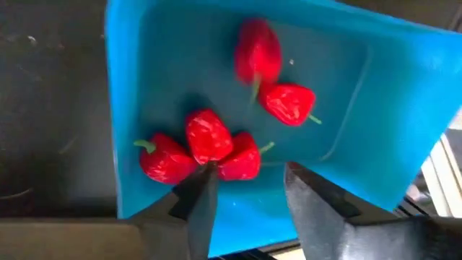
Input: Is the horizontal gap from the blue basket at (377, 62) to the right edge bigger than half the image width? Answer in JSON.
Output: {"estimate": "no"}
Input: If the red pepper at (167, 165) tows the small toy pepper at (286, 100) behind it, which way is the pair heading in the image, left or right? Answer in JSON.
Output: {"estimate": "left"}
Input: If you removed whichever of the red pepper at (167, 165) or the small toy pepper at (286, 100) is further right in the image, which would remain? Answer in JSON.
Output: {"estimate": "the red pepper"}
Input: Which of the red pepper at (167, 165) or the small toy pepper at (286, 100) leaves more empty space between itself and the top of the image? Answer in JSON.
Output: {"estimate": "the red pepper"}
